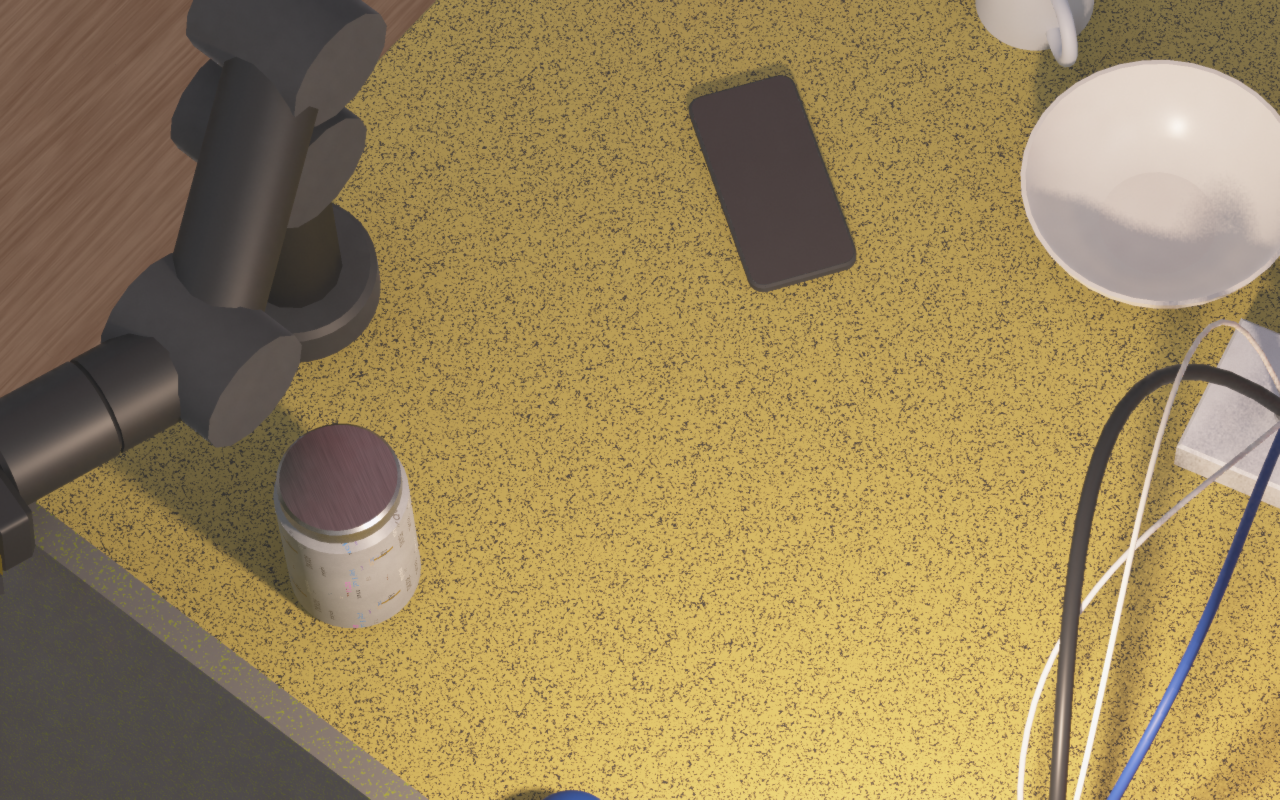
Question: Judge whether the phone @ (772, 183) lies more than 7.5 m away from the camera.
Answer: No.

Question: The jar @ (347, 526) is how far from the camera?
Answer: The jar @ (347, 526) lies at roughly 2.93 m from the camera.

Question: What distance is there between the point at (355, 330) and the point at (291, 319)?
Answer: Measured in 3D, the distance from the point at (355, 330) to the point at (291, 319) is 0.04 m.

Question: What is the distance between the camera and the mug @ (1038, 24)?
Answer: The mug @ (1038, 24) appears at a camera distance of 3.18 m.

Question: Are the camera and the bowl @ (1157, 183) separated by more than 2 m?
Answer: Yes.

Question: is the camera less than 2 m away from the point at (355, 330)
Answer: No.

Question: Depth of the point at (611, 218) from the viewer?
Answer: From the viewpoint of this photo, the point at (611, 218) is 3.16 m away.

